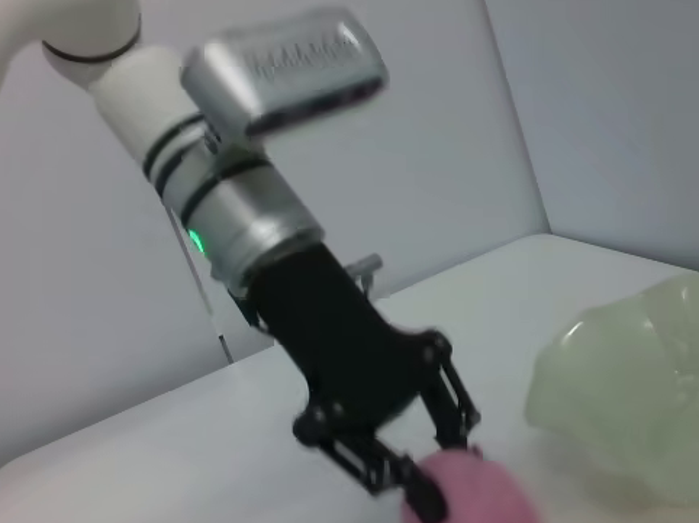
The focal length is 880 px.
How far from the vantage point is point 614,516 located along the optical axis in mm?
458

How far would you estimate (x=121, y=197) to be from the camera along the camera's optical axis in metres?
0.83

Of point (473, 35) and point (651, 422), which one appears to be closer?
point (651, 422)

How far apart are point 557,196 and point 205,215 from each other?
0.56 m

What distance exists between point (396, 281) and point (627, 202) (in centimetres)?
25.5

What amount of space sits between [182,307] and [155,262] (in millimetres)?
51

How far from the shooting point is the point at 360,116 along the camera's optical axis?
87.7cm

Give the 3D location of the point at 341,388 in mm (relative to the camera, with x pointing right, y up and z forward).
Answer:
(-4, -59, 402)

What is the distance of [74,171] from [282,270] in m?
0.46

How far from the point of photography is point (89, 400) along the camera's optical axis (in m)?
0.86

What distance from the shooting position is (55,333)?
0.84m

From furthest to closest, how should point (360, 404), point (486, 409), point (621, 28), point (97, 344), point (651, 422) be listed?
point (97, 344) → point (621, 28) → point (486, 409) → point (651, 422) → point (360, 404)

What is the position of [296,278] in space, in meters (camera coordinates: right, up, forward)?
(-0.025, -0.008, 0.415)

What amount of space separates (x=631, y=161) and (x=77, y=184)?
0.50 meters

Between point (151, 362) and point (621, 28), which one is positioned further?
point (151, 362)

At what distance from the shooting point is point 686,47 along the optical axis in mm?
651

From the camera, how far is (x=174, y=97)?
447 millimetres

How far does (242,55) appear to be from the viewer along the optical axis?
375mm

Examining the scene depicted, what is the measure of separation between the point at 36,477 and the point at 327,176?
38.3 centimetres

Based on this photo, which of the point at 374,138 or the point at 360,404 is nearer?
the point at 360,404

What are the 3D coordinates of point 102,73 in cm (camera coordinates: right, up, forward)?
(-12.7, 9.7, 46.0)

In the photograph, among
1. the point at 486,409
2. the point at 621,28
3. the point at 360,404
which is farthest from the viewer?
the point at 621,28

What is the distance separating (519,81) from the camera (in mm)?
884
